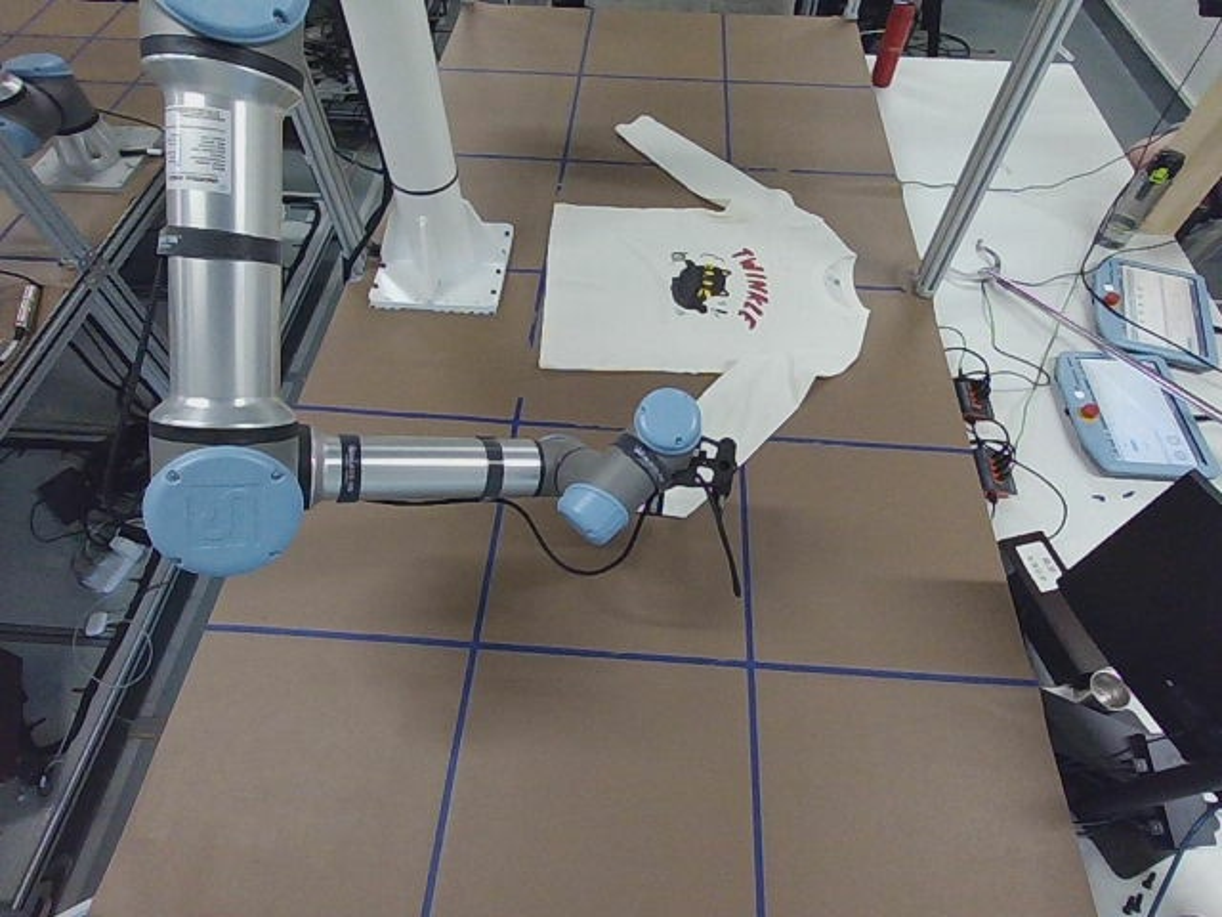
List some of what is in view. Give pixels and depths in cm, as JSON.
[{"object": "cream long-sleeve cat shirt", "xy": [755, 291], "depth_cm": 145.1}, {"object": "black power adapter box", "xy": [1035, 566], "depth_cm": 113.7}, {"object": "small black relay board", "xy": [974, 394], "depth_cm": 138.4}, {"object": "metal stick with hook", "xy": [993, 274], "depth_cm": 163.0}, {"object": "aluminium frame post", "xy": [1047, 37], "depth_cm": 101.6}, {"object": "red bottle", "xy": [898, 31], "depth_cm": 197.8}]
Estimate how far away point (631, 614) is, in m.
1.05
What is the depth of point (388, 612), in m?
1.05
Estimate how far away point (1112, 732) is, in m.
1.01
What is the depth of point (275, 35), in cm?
53.8
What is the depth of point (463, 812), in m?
0.90
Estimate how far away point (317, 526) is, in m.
1.14
